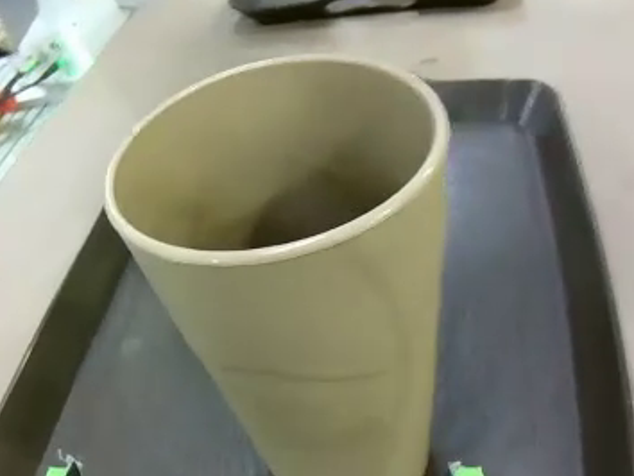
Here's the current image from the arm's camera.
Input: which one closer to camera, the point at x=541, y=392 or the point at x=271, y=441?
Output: the point at x=271, y=441
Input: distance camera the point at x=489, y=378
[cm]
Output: 28.1 centimeters
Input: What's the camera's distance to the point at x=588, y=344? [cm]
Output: 27.6 centimeters
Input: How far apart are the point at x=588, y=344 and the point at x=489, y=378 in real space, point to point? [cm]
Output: 4.8 centimeters
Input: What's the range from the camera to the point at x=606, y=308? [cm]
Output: 27.4 centimeters
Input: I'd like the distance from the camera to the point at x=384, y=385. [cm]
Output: 17.4 centimeters
